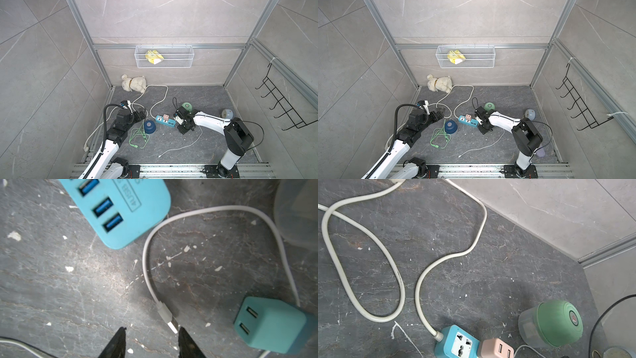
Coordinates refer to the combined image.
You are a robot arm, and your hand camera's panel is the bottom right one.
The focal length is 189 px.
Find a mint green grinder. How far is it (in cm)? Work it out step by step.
Pixel: (559, 323)
Endpoints: (520, 334), (580, 316)
Span in pixels = sqrt((580 - 520)**2 + (334 - 316)**2) = 63 px
Physical span ~ 12.7 cm
Depth = focal length * physical span / span in pixels = 189 * 12.7 / 63 = 38.1 cm
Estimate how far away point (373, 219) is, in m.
0.347
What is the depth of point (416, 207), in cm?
41.7
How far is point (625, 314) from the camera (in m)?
0.699
